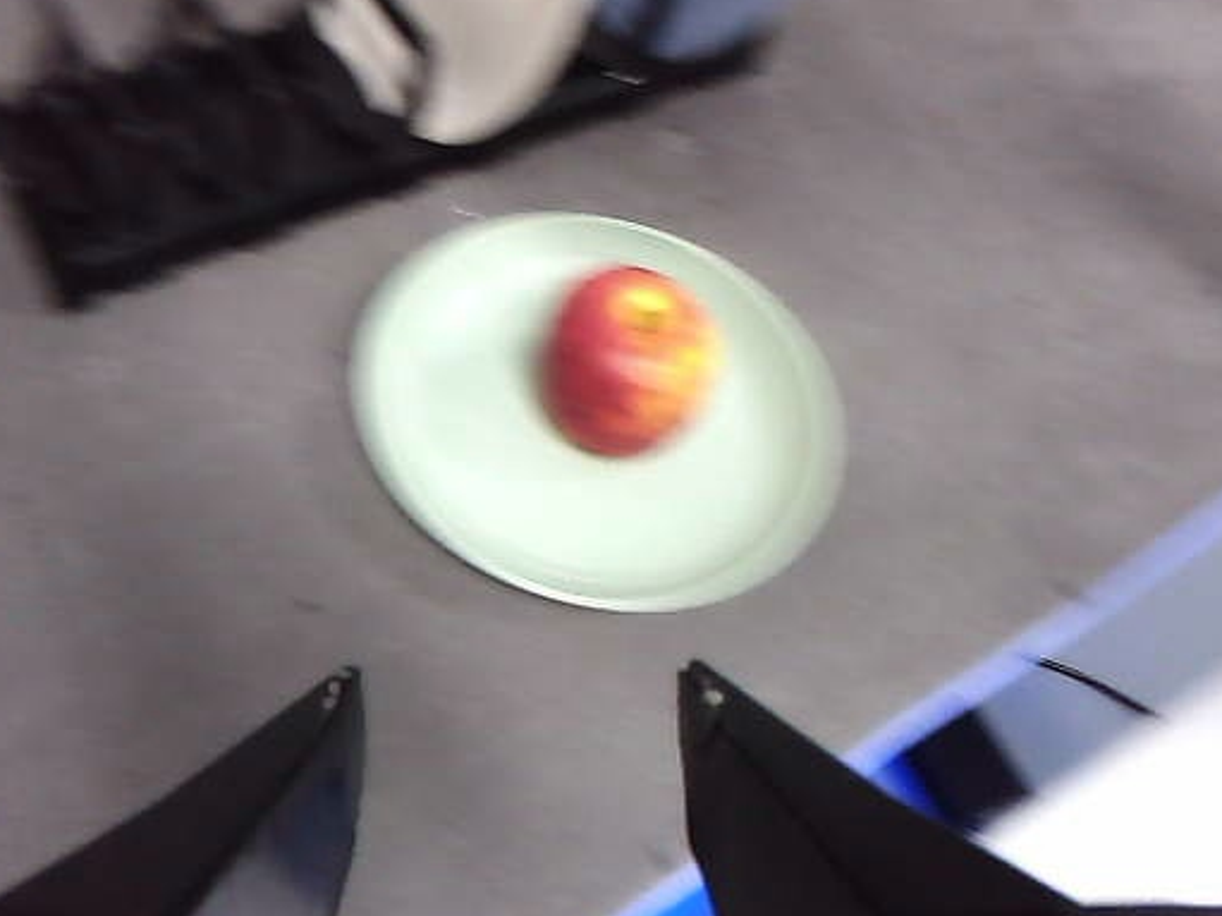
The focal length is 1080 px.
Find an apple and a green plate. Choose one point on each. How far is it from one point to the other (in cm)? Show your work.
Apple: at (634, 350), depth ≈ 43.2 cm
Green plate: at (677, 527), depth ≈ 45.6 cm
Gap in the image plane ≈ 7.5 cm
Depth gap = 45.6 − 43.2 = 2.4 cm
Straight-line distance = √(gap in the image plane² + depth gap²) = √(7.5² + 2.4²) = 7.9 cm
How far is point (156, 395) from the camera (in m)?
0.47
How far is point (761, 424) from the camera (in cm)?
48.4
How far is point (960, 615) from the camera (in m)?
0.46
